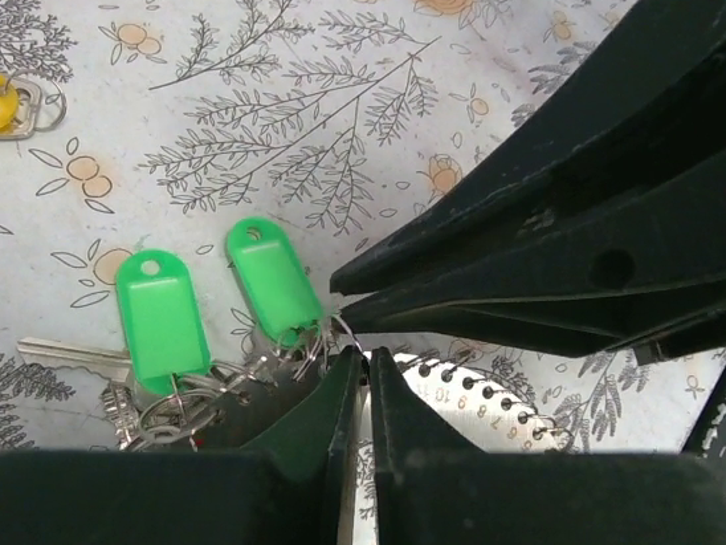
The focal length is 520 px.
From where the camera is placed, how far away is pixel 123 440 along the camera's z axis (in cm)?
14.6

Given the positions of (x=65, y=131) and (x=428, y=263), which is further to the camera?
(x=65, y=131)

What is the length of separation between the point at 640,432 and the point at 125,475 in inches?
8.66

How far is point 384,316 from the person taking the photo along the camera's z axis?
137 mm

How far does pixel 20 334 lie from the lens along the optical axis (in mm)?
149

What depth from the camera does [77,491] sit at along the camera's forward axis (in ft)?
0.107

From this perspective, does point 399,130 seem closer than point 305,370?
No

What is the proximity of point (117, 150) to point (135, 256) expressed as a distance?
0.041 metres

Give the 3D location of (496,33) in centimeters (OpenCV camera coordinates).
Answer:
(6.9, -12.2, 26.6)

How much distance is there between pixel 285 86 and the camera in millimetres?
212

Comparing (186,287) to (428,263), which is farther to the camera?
(186,287)

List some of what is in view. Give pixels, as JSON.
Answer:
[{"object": "keyring", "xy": [216, 383]}]

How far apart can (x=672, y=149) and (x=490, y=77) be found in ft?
0.547

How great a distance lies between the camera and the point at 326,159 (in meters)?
0.205

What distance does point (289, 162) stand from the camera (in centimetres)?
19.9

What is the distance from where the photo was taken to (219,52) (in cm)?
20.8

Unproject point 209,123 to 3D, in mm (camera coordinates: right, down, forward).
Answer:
(-57, -55, 194)

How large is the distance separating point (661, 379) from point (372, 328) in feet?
0.492
